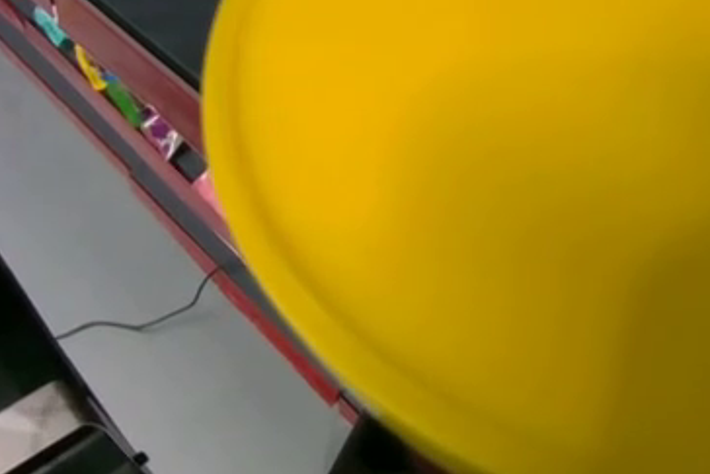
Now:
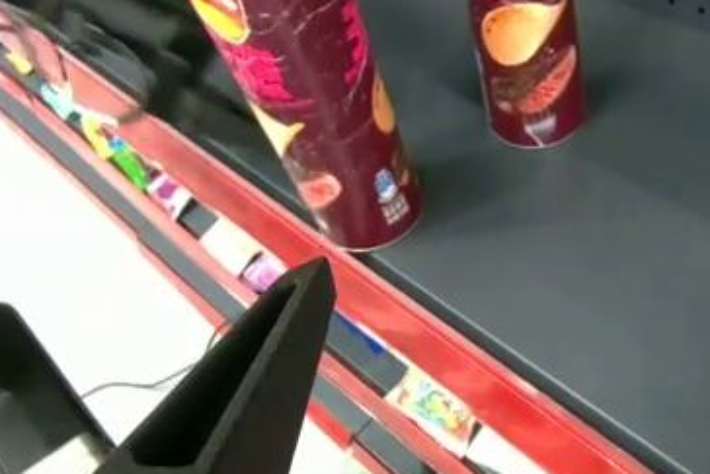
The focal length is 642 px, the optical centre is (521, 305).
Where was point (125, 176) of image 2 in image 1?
[118, 111]
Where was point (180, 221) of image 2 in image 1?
[173, 162]
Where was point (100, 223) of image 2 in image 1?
[94, 159]
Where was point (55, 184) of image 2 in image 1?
[49, 115]
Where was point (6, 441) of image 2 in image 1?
out of view
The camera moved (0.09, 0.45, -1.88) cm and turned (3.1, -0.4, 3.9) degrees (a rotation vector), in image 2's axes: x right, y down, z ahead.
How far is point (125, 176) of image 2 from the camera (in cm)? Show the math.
Same point in image 1: (118, 111)
Lens distortion: small
Corrected for the turn = (118, 111) rotated by (-3.1, 0.4, -3.9) degrees = (119, 176)
Shift in x = 119 - 125 = -6 px, too small to triangulate
Estimated depth ≈ 103.5 cm
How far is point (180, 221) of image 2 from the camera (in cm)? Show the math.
Same point in image 1: (173, 162)
Lens distortion: small
Corrected for the turn = (173, 162) rotated by (-3.1, 0.4, -3.9) degrees = (174, 222)
Shift in x = 174 - 180 = -6 px, too small to triangulate
Estimated depth ≈ 99.9 cm
